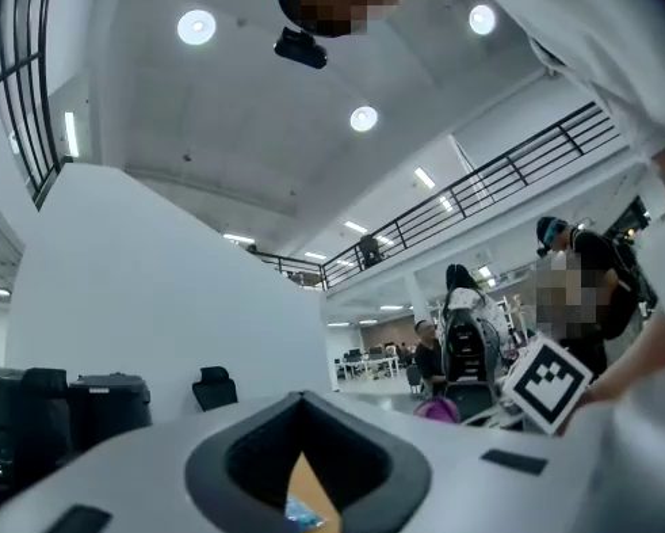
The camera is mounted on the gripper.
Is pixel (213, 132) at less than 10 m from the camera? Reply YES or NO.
YES
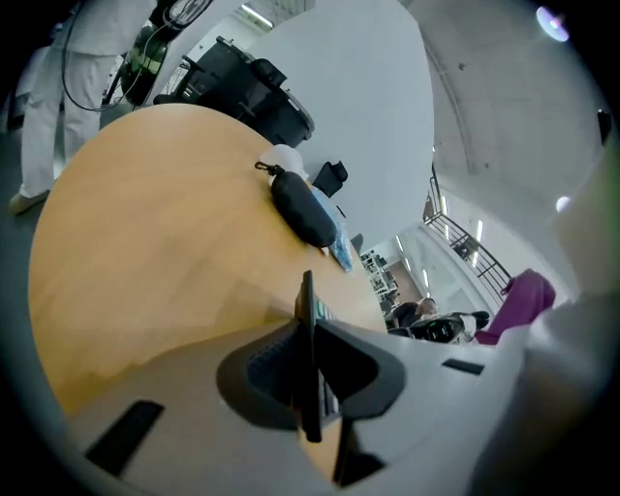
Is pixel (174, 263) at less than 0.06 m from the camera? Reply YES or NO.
NO
